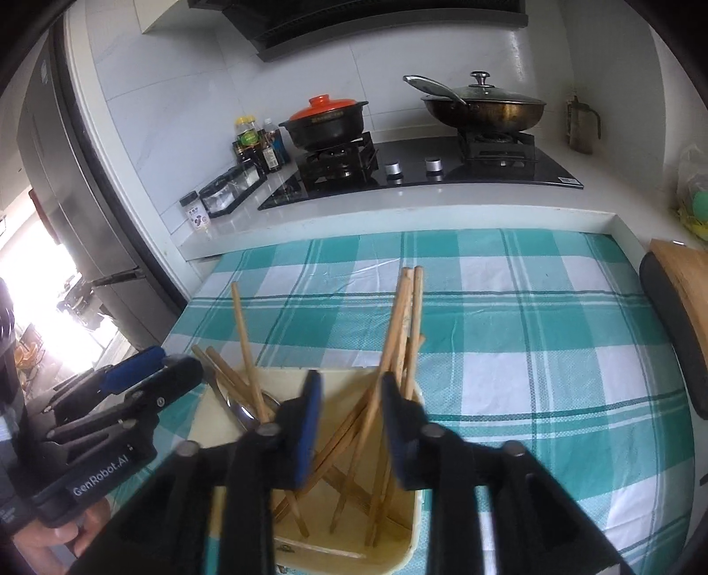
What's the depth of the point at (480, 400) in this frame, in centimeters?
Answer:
About 24.6 centimeters.
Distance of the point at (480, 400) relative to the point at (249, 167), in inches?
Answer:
About 35.6 inches apart.
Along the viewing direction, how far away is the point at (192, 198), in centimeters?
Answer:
60.3 centimeters.
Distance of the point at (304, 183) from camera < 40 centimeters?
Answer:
No
